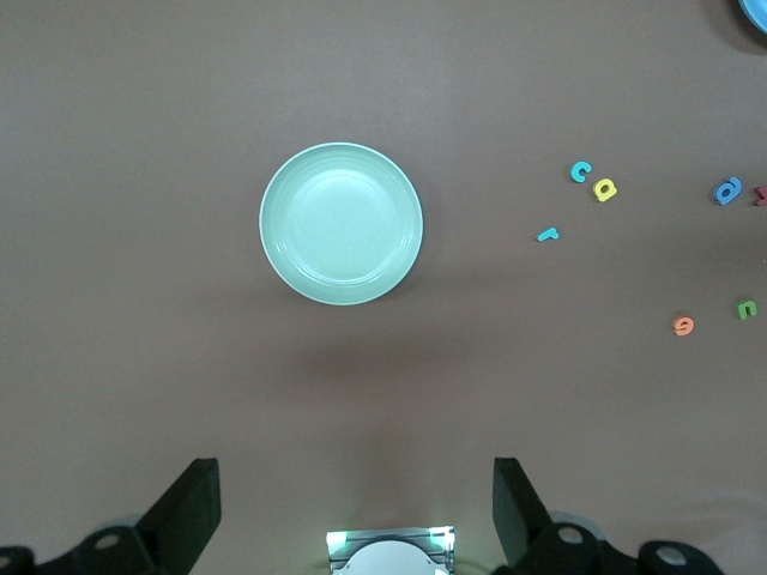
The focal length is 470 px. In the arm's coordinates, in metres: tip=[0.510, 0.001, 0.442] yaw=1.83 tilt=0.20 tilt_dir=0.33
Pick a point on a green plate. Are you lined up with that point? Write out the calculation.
Green plate: at (342, 221)
Where the gripper would land: (373, 243)
Offset right in the image ≈ -0.039 m
Offset up in the image ≈ 0.029 m
Image right, in the arm's axes = (cos(yaw), sin(yaw)) = (cos(1.83), sin(1.83)) = (-0.256, 0.967)
Image up, in the arm's axes = (-sin(yaw), cos(yaw)) = (-0.967, -0.256)
Move = offset right * image right + offset up * image up = -0.039 * (-0.256, 0.967) + 0.029 * (-0.967, -0.256) = (-0.018, -0.045) m
Goal = tip + move = (0.510, 0.001) + (-0.018, -0.045) = (0.492, -0.044) m
Length of the move = sqrt((-0.018)^2 + (-0.045)^2) = 0.048 m
Lined up (within 0.02 m)? 0.048 >= 0.02, so no
